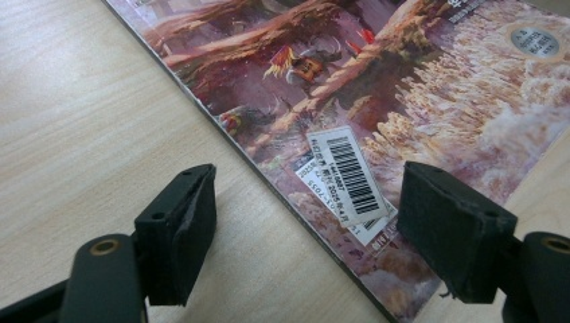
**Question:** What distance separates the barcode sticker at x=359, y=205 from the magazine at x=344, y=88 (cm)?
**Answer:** approx. 5.5 centimetres

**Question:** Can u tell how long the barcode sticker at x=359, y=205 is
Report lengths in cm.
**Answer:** approx. 3.9 centimetres

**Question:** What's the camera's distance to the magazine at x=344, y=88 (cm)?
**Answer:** approx. 13.1 centimetres

